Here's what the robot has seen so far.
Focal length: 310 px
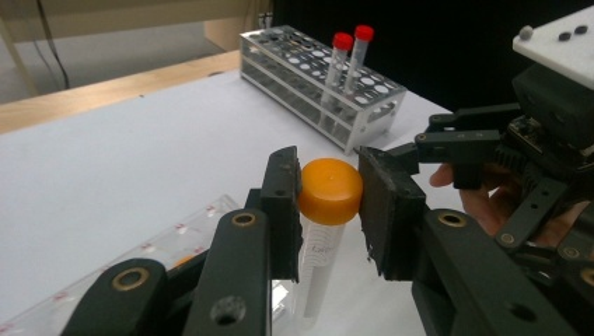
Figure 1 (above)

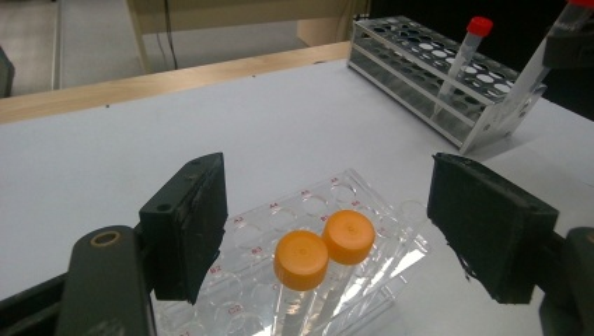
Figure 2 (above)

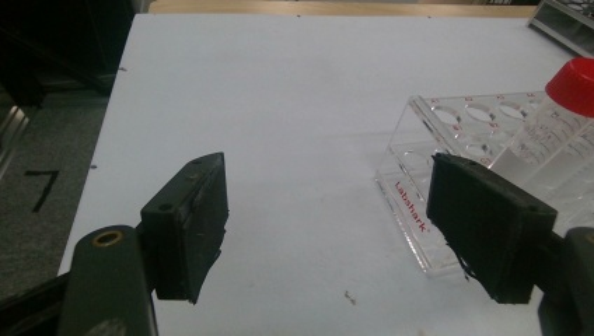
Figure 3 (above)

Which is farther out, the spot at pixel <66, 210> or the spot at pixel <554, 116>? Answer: the spot at pixel <66, 210>
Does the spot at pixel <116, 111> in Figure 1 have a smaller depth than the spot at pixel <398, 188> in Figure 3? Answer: no
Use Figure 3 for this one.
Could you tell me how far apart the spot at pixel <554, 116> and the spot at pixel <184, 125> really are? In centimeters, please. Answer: approx. 22.9 centimetres
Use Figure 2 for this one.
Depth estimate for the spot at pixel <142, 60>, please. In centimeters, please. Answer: approx. 149.0 centimetres
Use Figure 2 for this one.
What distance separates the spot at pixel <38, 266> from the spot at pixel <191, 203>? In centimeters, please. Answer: approx. 23.4 centimetres
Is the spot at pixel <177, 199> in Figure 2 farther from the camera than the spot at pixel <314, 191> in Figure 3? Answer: no
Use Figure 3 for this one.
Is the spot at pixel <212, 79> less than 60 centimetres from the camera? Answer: yes
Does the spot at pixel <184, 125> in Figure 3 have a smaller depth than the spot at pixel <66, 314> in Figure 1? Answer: no
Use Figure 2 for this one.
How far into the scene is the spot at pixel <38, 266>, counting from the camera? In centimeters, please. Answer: approx. 22.4 centimetres
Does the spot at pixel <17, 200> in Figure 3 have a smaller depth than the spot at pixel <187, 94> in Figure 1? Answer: no
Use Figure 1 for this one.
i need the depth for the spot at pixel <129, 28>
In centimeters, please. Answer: approx. 140.7 centimetres
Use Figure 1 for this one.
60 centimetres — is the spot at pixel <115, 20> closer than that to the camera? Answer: no
